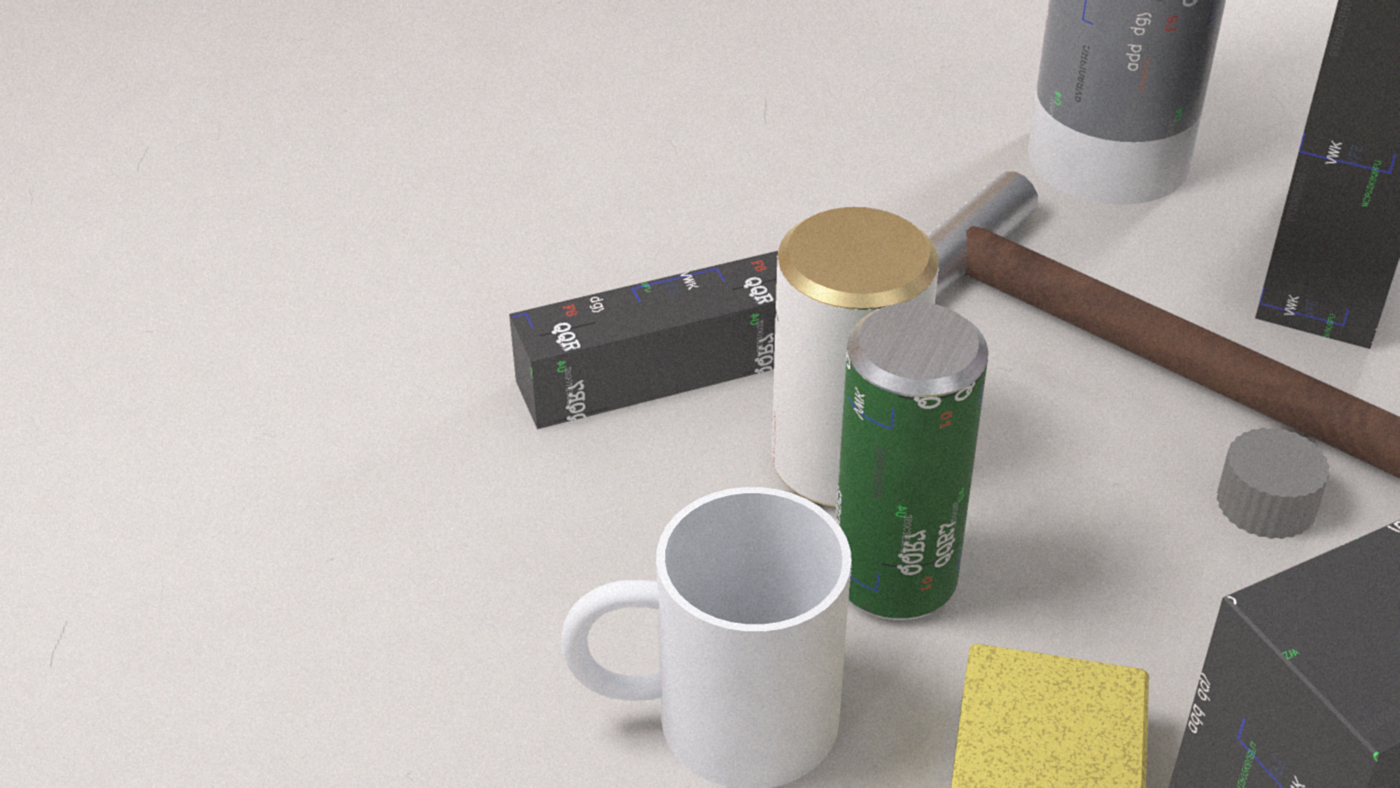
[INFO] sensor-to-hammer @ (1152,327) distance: 85.9 cm
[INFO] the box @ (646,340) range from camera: 83.1 cm
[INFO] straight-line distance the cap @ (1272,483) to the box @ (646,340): 28.2 cm
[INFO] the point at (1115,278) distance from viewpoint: 92.4 cm
